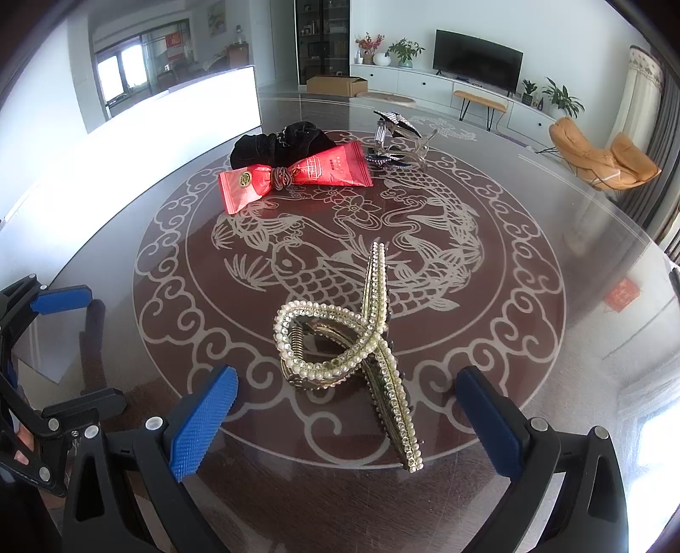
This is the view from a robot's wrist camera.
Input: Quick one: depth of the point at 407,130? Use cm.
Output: approximately 18.2 centimetres
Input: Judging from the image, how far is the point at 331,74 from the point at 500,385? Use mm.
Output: approximately 3390 millimetres
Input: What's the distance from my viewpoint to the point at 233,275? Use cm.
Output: approximately 15.0 centimetres
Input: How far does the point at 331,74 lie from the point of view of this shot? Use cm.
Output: approximately 227.7 centimetres
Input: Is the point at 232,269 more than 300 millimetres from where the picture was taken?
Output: no
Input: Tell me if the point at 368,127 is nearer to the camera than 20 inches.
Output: yes
